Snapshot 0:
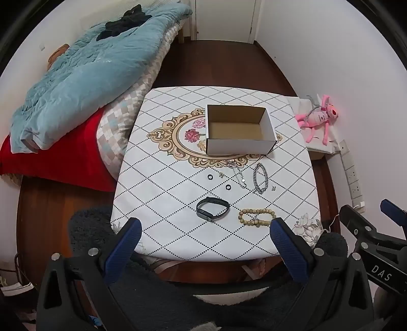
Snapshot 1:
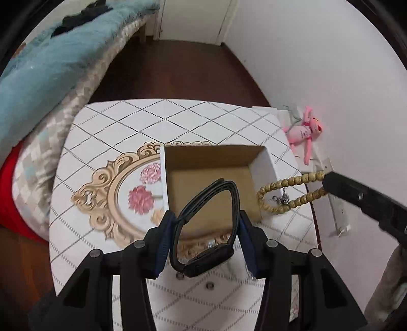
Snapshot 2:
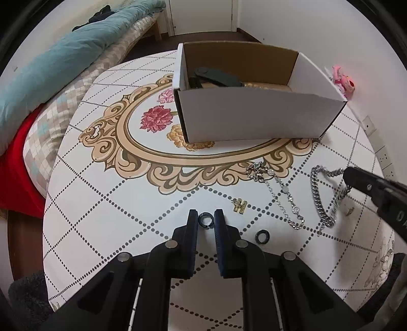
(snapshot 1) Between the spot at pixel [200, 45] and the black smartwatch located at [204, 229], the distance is 221.2cm.
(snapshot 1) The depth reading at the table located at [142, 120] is 30.6cm.
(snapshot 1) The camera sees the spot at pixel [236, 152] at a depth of 26.8cm.
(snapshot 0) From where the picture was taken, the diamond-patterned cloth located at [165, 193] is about 37.6cm away.
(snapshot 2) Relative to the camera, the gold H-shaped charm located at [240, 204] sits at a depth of 13.8cm.
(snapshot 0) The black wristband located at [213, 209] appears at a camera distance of 36.3cm.
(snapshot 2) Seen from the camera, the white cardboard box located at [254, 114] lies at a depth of 13.1cm.
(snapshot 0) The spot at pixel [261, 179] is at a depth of 39.5cm.
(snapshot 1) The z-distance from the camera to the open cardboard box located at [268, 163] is 25.6cm.
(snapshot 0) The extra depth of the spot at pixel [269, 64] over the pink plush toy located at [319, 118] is 71.7cm.
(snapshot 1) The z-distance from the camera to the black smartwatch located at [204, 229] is 24.5cm.
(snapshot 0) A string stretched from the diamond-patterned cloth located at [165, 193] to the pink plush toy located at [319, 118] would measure 96.0cm.
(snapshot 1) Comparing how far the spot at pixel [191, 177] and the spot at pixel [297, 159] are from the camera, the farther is the spot at pixel [297, 159].
